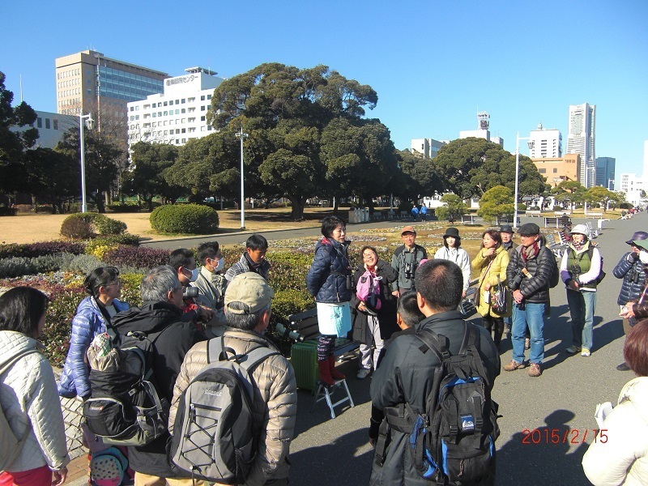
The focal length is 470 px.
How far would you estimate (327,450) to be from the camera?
156 inches

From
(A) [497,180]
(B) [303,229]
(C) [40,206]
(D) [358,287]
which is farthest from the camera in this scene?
(A) [497,180]

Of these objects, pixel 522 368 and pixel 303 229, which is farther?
pixel 303 229

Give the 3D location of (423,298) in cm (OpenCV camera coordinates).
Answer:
(54, 30, 253)

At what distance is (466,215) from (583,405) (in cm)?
3639

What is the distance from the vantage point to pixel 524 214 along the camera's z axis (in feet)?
201

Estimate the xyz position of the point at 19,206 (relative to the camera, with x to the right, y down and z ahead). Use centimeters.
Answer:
(-2756, -333, 4228)

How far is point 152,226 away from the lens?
92.9 ft

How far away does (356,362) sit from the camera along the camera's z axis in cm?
619

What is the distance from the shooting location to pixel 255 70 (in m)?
39.7

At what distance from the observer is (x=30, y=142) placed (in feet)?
119

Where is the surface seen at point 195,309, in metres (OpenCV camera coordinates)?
(-1.05, 0.55, 3.83)

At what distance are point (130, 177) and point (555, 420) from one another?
2072 inches

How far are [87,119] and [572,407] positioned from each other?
34.4 metres

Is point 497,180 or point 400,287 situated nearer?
point 400,287

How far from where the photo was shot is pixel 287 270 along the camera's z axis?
941cm

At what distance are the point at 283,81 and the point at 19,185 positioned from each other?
21.9 meters

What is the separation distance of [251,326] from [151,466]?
1.12 metres

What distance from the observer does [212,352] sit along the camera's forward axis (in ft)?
7.41

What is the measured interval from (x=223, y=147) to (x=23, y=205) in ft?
66.2

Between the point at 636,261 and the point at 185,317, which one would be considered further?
the point at 636,261

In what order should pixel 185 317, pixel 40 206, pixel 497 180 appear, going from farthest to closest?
1. pixel 497 180
2. pixel 40 206
3. pixel 185 317

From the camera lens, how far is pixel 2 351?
232cm
